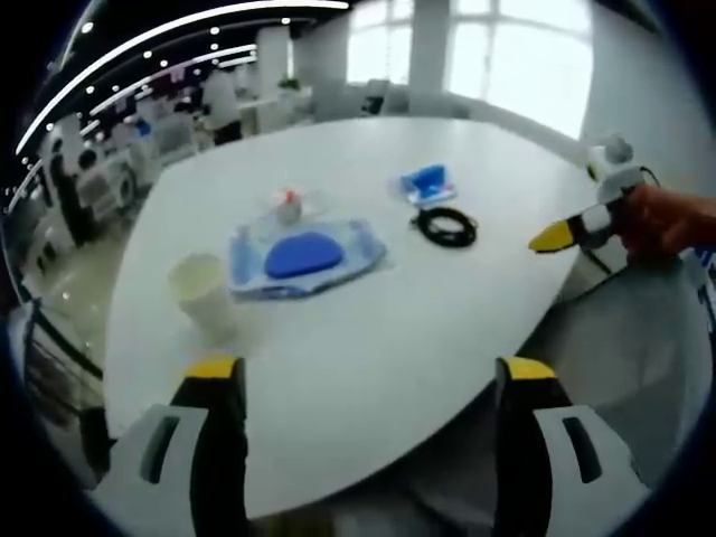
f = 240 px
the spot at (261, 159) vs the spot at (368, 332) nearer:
The spot at (368, 332).
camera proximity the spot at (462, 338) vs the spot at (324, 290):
The spot at (462, 338).
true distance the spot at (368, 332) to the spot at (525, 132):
2524 millimetres.
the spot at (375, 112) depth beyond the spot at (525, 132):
455 millimetres.
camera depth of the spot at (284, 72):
3592 millimetres.
